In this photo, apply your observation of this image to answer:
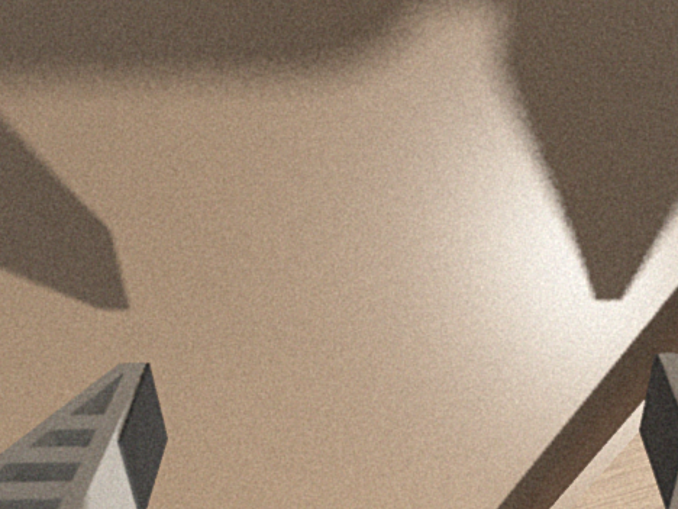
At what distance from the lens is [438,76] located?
121mm

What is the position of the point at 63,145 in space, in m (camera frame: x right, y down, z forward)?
(-0.043, -0.017, 0.132)

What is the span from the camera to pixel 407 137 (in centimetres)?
12.7

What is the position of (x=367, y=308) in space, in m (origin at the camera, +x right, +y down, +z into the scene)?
(0.005, 0.010, 0.149)

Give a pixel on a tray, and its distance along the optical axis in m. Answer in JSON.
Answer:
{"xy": [368, 157], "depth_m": 0.130}

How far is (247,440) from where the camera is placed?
6.75 inches

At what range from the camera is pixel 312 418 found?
167 millimetres

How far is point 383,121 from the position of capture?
0.412 feet

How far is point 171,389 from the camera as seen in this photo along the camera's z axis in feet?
0.54

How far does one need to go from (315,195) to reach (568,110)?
43 mm

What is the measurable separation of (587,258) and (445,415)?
0.05 m

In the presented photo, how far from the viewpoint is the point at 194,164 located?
0.13 m

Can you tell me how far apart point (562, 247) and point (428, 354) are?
34mm

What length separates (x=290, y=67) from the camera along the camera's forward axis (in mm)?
121
